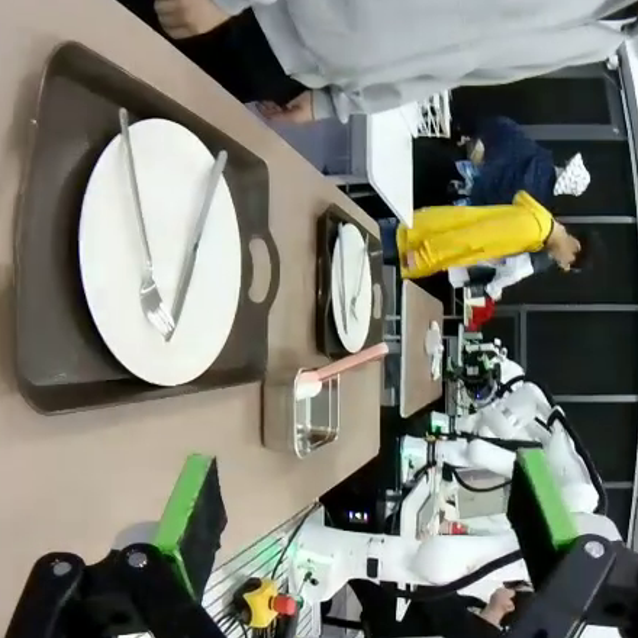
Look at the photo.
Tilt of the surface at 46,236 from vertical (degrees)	89°
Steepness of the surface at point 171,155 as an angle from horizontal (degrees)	8°
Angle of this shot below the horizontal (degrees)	21°
